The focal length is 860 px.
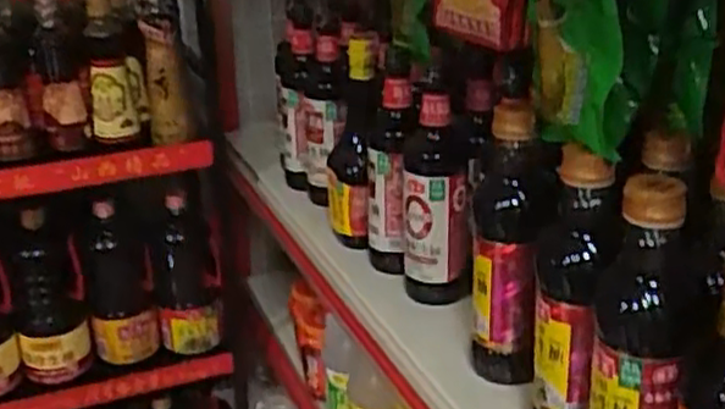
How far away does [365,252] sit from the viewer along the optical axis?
1.063 meters

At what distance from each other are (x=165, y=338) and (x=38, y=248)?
256 mm

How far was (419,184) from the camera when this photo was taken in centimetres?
90.5

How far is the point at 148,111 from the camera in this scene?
1.223 metres

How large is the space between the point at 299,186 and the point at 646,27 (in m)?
0.779

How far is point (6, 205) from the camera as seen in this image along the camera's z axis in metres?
1.212

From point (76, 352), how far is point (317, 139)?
528 mm

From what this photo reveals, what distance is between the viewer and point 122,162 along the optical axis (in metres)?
1.208

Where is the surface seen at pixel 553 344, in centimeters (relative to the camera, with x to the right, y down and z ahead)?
(15.4, 11.3, 69.4)

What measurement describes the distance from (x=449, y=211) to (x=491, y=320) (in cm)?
13.5

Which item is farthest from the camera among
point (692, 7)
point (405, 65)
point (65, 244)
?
point (65, 244)

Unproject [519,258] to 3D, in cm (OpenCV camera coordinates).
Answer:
(14.2, 4.9, 77.6)

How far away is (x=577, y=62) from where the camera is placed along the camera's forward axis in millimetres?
635

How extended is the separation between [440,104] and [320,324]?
1.598 feet

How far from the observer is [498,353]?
0.832m

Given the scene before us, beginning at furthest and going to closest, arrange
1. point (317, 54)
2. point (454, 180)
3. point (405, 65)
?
point (317, 54) → point (405, 65) → point (454, 180)

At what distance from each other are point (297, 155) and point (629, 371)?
0.691m

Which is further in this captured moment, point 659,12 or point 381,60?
point 381,60

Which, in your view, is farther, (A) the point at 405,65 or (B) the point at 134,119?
(B) the point at 134,119

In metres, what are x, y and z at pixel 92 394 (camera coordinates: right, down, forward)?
(-0.426, 0.300, 1.354)

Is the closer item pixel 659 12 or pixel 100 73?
pixel 659 12

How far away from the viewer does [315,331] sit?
4.131 feet

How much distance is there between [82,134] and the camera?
3.924 feet
